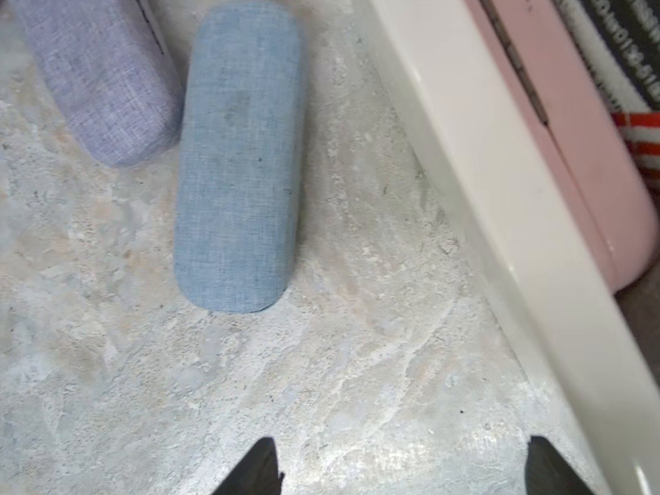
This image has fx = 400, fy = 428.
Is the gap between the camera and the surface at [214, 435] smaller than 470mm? yes
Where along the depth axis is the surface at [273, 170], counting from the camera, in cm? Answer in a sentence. The z-distance from the camera to the surface at [273, 170] is 21.5cm.
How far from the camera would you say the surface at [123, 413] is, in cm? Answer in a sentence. Looking through the camera, the surface at [123, 413] is about 26.6cm away.
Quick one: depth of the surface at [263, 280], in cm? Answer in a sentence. Along the camera's viewing axis, the surface at [263, 280] is 21.8cm out.
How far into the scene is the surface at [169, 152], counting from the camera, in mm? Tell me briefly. The depth of the surface at [169, 152] is 264mm.
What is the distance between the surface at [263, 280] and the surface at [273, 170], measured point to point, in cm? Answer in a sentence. The 3D distance between the surface at [263, 280] and the surface at [273, 170] comes to 5.4cm.
